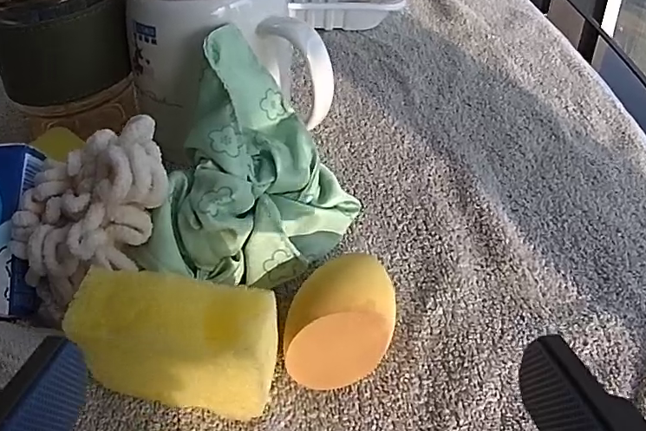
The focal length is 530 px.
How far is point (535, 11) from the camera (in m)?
0.494
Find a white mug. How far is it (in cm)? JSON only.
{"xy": [168, 30], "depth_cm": 24.1}
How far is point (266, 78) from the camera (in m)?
0.239
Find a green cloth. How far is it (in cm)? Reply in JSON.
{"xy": [259, 206], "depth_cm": 20.5}
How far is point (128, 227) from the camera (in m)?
0.185
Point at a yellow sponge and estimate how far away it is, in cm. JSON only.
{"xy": [172, 339], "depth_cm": 14.9}
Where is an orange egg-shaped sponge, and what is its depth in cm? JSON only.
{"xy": [336, 336], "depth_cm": 17.7}
